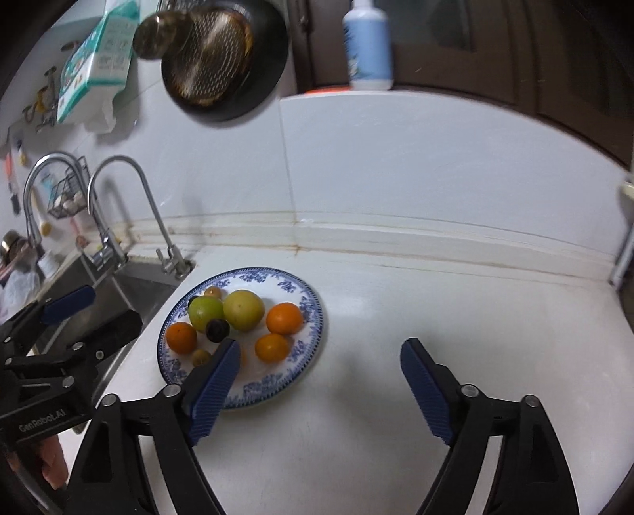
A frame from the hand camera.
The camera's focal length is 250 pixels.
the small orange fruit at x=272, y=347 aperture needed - 38 mm
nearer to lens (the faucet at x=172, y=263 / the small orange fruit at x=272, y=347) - the small orange fruit
